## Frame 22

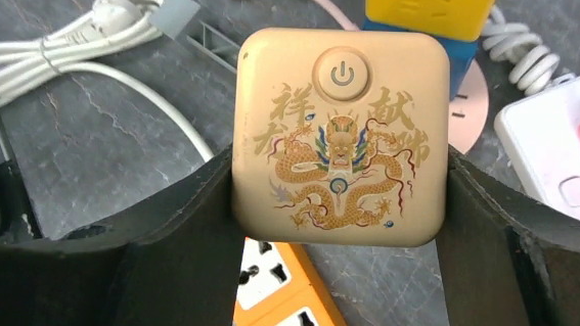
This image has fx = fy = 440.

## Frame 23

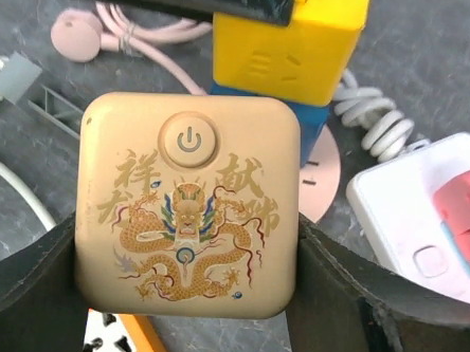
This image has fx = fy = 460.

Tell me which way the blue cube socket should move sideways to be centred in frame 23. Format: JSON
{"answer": "left"}

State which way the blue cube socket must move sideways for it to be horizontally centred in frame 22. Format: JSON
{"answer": "left"}

